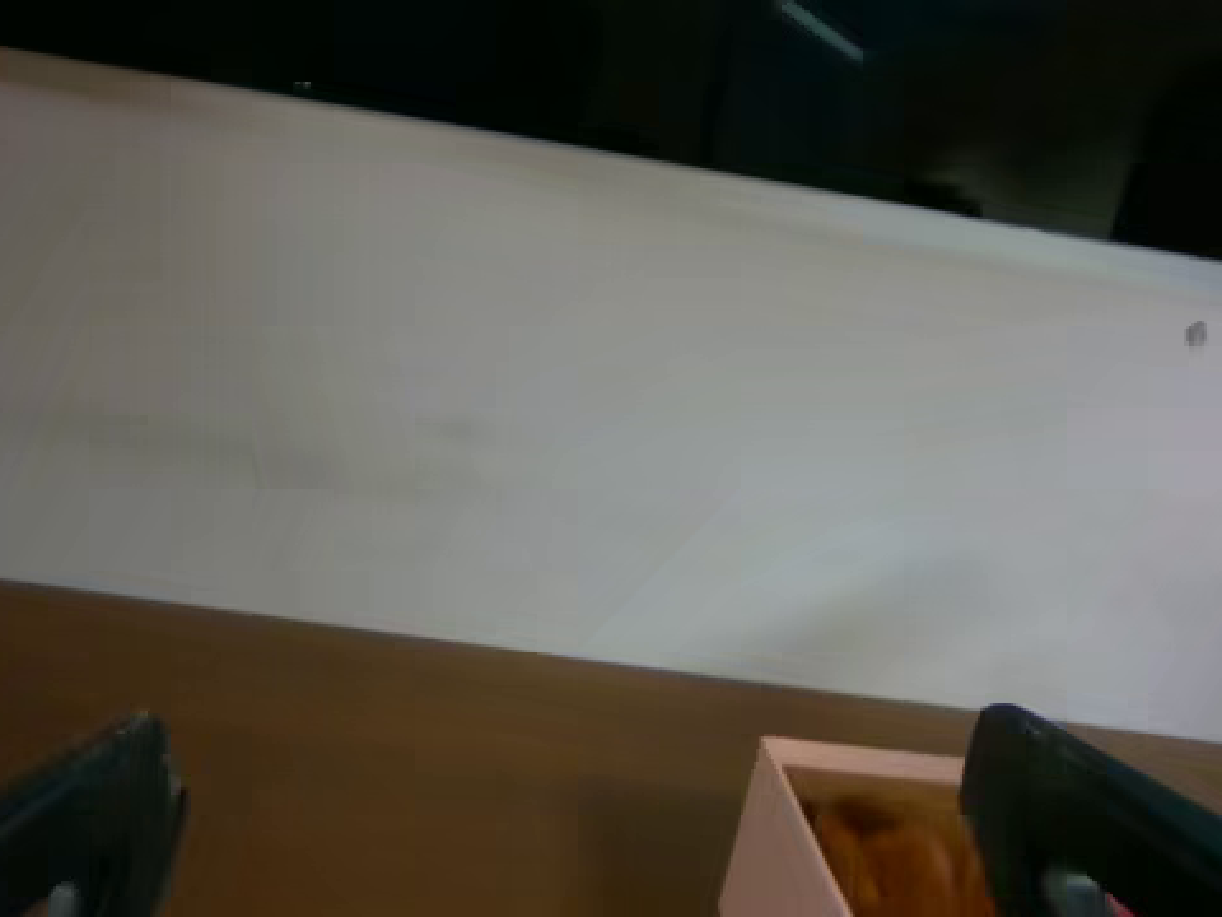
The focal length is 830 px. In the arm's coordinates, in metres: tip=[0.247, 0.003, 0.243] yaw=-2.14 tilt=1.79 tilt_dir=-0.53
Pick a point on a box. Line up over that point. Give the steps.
Box: pixel (777, 880)
Where the gripper would land: below the image
Gap right in the image: about 0.120 m
Gap up in the image: about 0.224 m
Image right, in the arm's axes = (cos(yaw), sin(yaw)) = (cos(-2.14), sin(-2.14)) = (-0.539, -0.842)
Image up, in the arm's axes = (-sin(yaw), cos(yaw)) = (0.842, -0.539)
Move = gap right * image right + gap up * image up = 0.120 * (-0.539, -0.842) + 0.224 * (0.842, -0.539) = (0.124, -0.222) m
New position = tip + move = (0.247, 0.003) + (0.124, -0.222) = (0.371, -0.219) m
Length of the move = sqrt(0.124^2 + (-0.222)^2) = 0.254 m
Lined up before moving (within 0.02 m)? 0.254 >= 0.02, so no
